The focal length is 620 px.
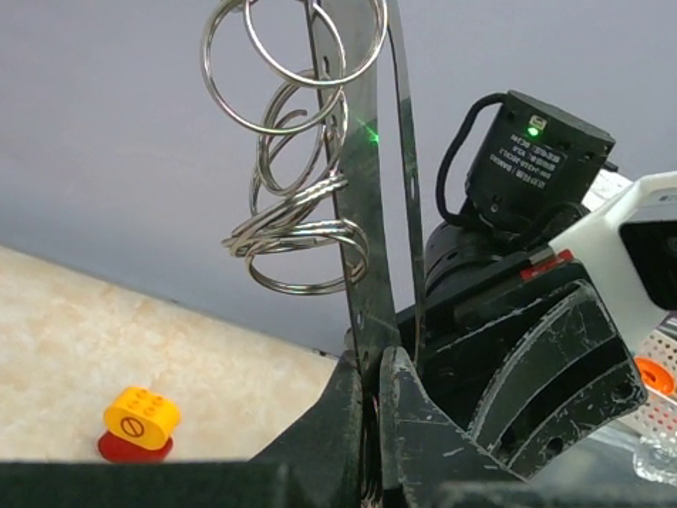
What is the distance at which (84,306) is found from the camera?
0.782m

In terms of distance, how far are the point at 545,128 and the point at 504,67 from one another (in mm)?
469

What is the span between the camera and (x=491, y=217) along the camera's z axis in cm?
28.7

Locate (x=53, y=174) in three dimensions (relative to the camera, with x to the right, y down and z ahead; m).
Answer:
(-0.375, -0.104, 0.839)

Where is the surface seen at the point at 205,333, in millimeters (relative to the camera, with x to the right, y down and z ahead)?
(-172, 105, 811)

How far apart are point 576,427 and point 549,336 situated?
1.49 inches

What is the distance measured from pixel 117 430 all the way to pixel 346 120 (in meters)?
0.535

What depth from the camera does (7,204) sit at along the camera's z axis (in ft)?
2.846

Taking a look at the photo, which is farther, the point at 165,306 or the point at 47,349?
the point at 165,306

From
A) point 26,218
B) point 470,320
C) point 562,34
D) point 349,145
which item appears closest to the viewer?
point 349,145

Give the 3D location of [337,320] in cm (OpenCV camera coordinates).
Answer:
(0.0, 9.4, 86.4)

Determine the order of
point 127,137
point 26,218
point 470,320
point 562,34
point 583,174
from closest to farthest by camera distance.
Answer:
point 470,320 → point 583,174 → point 562,34 → point 127,137 → point 26,218

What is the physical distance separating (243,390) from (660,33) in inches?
24.68

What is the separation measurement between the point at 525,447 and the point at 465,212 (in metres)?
0.133

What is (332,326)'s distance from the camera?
0.871 metres

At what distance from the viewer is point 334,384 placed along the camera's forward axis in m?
0.117

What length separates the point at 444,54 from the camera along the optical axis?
0.705 meters

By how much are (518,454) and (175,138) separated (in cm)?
67.9

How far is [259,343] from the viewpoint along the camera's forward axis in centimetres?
83.0

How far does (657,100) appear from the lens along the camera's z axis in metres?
0.695

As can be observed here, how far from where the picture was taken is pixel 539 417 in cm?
21.0

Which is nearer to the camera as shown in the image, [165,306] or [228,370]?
[228,370]

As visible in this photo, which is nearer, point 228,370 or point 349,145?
point 349,145
